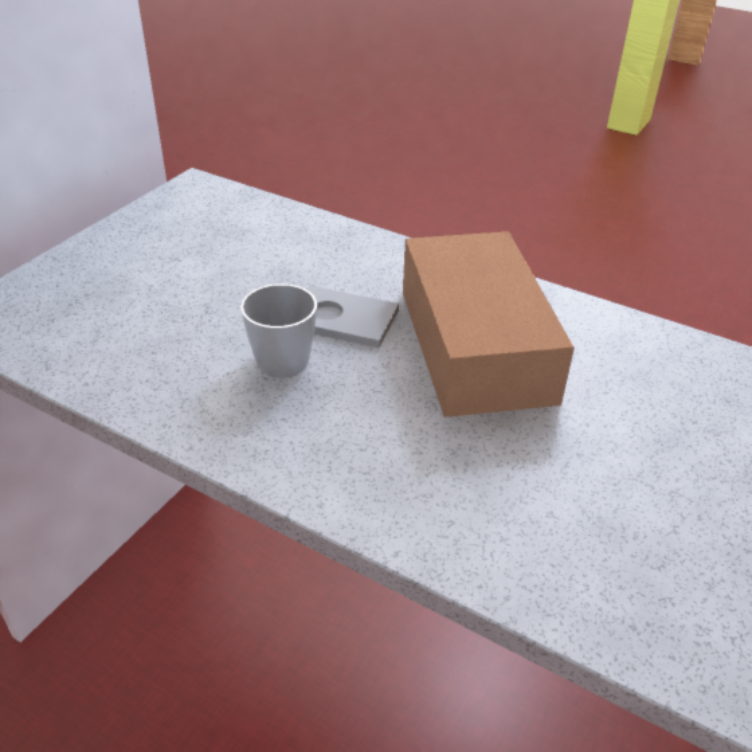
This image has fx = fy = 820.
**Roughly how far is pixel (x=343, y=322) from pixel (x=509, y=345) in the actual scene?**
23.5cm.

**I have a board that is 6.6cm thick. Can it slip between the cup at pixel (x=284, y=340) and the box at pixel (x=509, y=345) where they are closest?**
Yes.

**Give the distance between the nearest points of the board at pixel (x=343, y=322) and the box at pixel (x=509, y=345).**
1.2cm.

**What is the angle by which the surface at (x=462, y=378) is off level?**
90°.

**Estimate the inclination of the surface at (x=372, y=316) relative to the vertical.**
90°.

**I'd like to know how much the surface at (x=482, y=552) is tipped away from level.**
0°.

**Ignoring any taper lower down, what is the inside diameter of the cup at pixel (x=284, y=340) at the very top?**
8.0cm.

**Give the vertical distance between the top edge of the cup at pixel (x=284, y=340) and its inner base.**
7.8cm.

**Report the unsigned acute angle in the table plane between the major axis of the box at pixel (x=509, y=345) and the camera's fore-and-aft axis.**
10°.

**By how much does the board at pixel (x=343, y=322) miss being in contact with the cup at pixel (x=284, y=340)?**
2.9cm.

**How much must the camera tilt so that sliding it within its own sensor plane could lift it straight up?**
40°.

